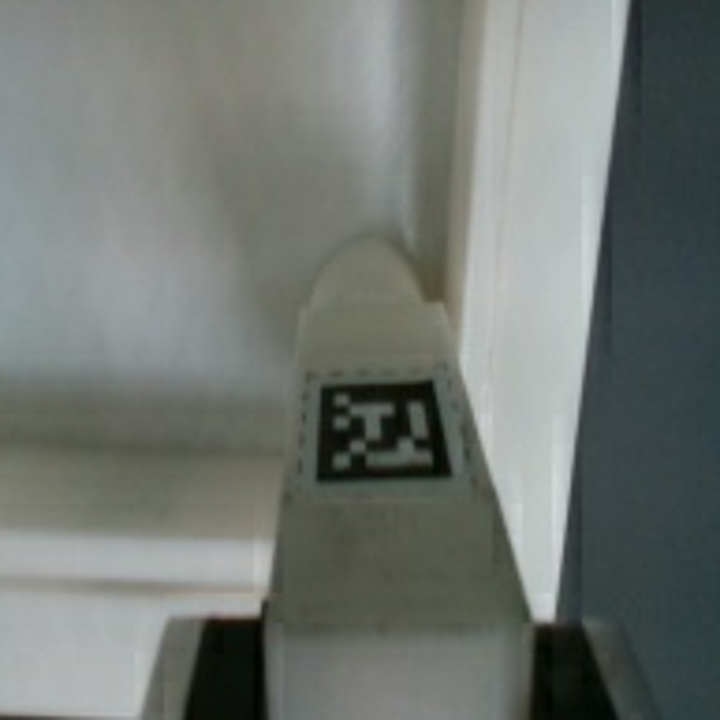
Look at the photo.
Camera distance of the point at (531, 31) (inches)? I'd say 4in.
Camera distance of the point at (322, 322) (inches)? I'd say 4in.
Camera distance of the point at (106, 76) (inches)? I'd say 5in.
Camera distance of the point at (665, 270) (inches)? I'd say 6in.
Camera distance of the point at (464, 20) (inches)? I'd say 5in.
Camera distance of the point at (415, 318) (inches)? I'd say 4in.
